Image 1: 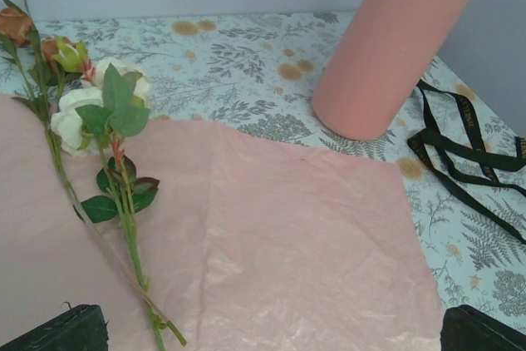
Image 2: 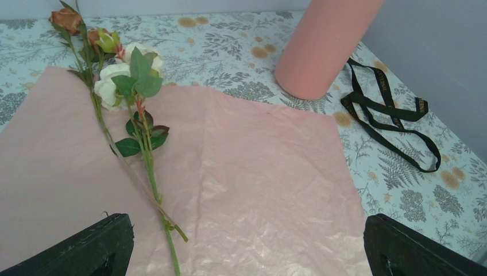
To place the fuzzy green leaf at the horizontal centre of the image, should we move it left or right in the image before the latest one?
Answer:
right
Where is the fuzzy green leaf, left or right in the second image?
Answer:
left
